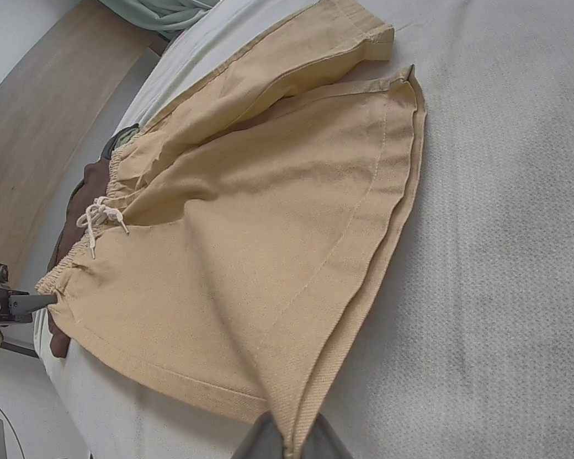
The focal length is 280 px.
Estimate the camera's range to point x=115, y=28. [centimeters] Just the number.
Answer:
103.0
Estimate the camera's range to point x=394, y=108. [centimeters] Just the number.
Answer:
16.1
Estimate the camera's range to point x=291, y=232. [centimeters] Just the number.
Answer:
16.4
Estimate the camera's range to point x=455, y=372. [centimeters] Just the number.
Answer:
9.5
